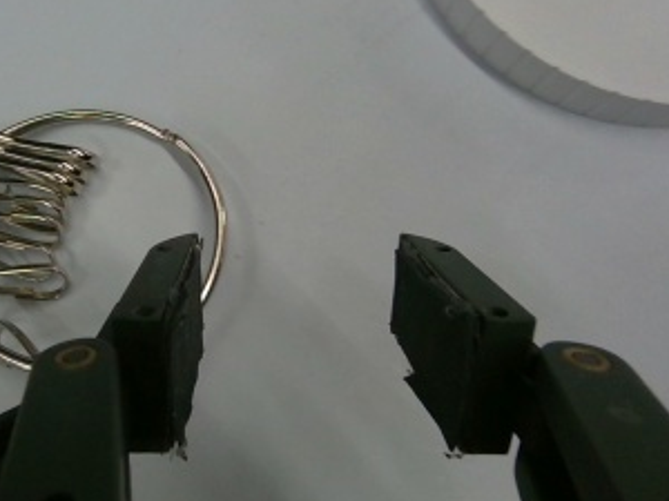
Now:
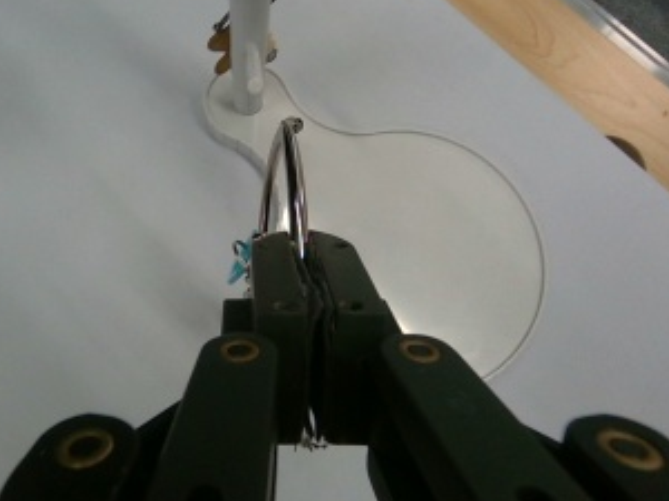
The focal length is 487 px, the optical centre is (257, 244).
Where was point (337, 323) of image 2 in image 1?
on the gripper
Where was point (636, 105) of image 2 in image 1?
out of view
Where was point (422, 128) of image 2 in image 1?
out of view
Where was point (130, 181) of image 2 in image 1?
out of view
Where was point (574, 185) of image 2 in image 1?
out of view
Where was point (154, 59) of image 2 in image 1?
out of view
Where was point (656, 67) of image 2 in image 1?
out of view
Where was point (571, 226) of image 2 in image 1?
out of view
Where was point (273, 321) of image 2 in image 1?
on the gripper
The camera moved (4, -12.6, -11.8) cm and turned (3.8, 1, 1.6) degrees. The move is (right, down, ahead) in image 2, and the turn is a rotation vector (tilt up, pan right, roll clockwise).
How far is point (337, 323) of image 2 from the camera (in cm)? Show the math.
In image 1: it moves with the camera, so can't triangulate
Depth ≈ 7.9 cm
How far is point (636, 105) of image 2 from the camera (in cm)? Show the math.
In image 1: out of view, so can't triangulate
Depth ≈ 36.4 cm
